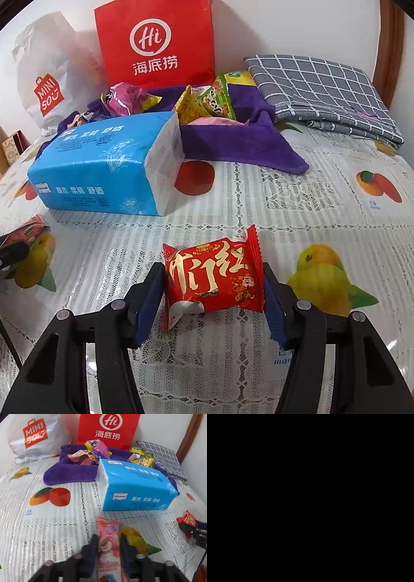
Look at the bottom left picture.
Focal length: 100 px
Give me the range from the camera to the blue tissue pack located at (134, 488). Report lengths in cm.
It's roughly 13.9 centimetres from the lens.
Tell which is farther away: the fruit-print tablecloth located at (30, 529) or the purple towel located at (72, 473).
The purple towel, I'd say.
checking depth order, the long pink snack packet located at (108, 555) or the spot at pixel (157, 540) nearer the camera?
The nearer one is the long pink snack packet located at (108, 555).
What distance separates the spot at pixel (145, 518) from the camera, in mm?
Maybe 164 millimetres.
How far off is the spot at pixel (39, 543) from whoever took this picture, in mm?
Close to 99 millimetres.
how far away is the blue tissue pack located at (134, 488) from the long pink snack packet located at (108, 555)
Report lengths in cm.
9.8 centimetres
